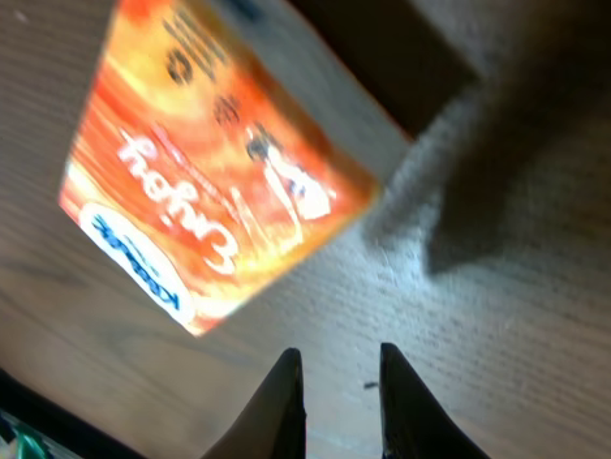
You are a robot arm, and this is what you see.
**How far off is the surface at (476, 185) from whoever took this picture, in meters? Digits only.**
0.082

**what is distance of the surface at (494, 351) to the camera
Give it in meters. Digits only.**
0.105

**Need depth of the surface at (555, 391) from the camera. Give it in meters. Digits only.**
0.104

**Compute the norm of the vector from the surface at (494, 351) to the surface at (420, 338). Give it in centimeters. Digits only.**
1.9

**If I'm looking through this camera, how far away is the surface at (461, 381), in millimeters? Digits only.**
117

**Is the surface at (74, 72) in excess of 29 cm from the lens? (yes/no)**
No

